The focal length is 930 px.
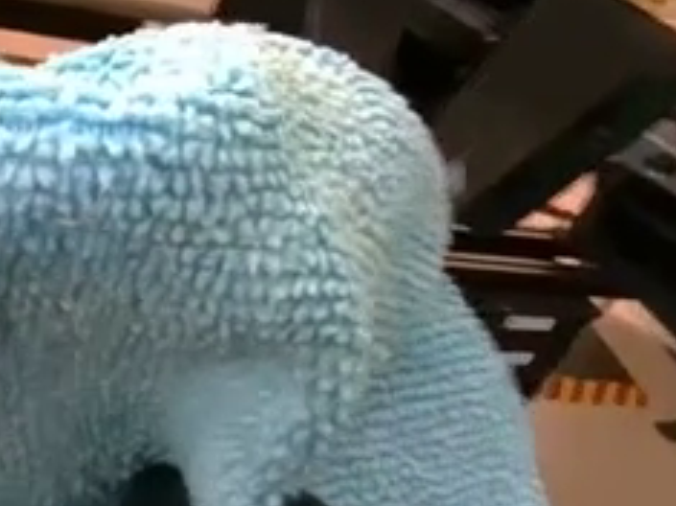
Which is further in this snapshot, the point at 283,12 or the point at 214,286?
the point at 283,12

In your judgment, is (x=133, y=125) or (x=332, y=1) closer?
(x=133, y=125)

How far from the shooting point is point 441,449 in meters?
0.110

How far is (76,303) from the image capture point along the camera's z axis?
0.090 metres

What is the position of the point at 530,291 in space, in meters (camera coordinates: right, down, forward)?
(0.152, 0.034, 0.815)

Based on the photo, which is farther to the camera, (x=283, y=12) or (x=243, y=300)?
(x=283, y=12)

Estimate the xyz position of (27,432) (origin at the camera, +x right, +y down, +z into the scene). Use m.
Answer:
(-0.032, 0.019, 0.093)

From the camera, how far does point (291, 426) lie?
0.092 meters

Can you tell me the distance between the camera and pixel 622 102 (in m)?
0.171

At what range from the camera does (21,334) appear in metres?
0.089

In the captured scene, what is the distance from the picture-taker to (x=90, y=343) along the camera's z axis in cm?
9.2

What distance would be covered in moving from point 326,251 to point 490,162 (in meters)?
0.082

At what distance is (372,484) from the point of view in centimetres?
10.3

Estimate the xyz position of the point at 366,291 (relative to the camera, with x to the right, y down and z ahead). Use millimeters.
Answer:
(2, 4, 97)

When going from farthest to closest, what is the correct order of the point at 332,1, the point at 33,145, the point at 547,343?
the point at 547,343, the point at 332,1, the point at 33,145

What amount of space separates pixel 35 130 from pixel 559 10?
0.348 feet

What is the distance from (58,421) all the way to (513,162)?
0.101 meters

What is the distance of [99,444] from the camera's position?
0.095 m

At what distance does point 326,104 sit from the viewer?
100 millimetres

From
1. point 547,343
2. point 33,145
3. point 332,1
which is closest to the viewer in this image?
point 33,145

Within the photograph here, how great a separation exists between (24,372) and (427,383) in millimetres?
46

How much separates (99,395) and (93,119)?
2.8cm

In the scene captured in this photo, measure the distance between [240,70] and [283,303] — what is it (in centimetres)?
2.3
